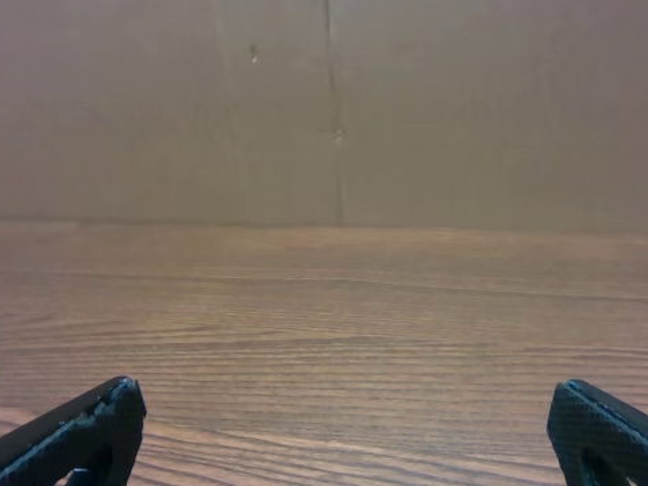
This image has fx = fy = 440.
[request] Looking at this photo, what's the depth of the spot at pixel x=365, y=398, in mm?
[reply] It's roughly 341 mm from the lens.
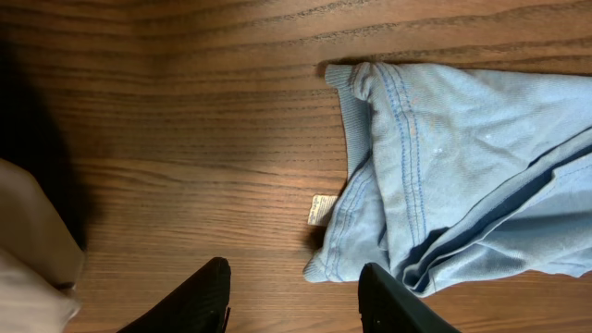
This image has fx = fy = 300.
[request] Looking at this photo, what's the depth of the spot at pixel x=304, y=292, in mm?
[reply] It's roughly 259 mm from the lens.
